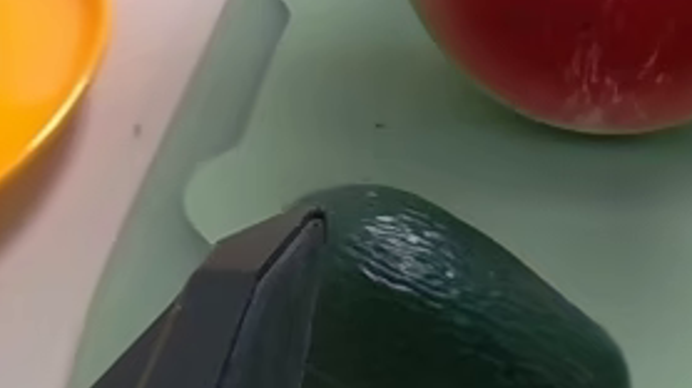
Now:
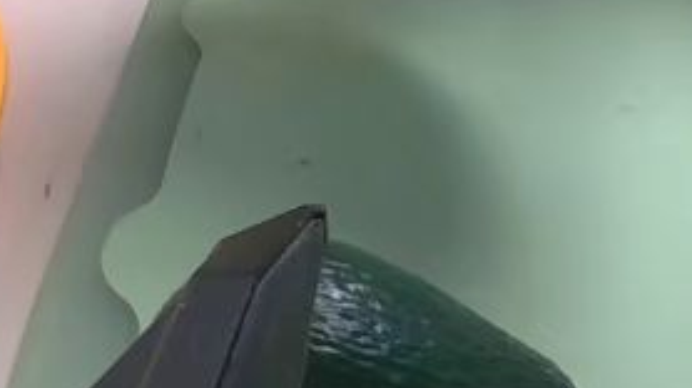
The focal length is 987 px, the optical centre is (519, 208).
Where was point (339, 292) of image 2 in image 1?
[416, 237]
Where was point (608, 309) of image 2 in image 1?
[659, 292]
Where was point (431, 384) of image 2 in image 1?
[494, 332]
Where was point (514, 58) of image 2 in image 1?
hidden
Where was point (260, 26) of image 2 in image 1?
out of view
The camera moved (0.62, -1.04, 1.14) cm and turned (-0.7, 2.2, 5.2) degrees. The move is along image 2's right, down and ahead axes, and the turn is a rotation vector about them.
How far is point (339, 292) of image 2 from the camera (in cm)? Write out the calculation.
Same point in image 1: (416, 237)
Lens distortion: small
Without the rotation = (416, 237) rotated by (0.7, -2.2, -5.2) degrees = (380, 236)
Disparity in y = 236 - 292 = -56 px
Pixels from centre = 236 - 208 = 28 px
Depth = (focal length * move down - pixels from centre * move ahead) / disparity = (987 * (-1.04) - 28 * 1.14) / (-56) = (-1026.48 - 31.92) / (-56) = -1058.4 / (-56) = 18.9 cm
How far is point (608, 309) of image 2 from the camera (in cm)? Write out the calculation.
Same point in image 1: (659, 292)
Lens distortion: small
Without the rotation = (659, 292) rotated by (0.7, -2.2, -5.2) degrees = (627, 268)
Disparity in y = 268 - 309 = -41 px
Pixels from centre = 268 - 208 = 60 px
Depth = (focal length * move down - pixels from centre * move ahead) / disparity = (987 * (-1.04) - 60 * 1.14) / (-41) = (-1026.48 - 68.4) / (-41) = -1094.88 / (-41) = 26.7 cm
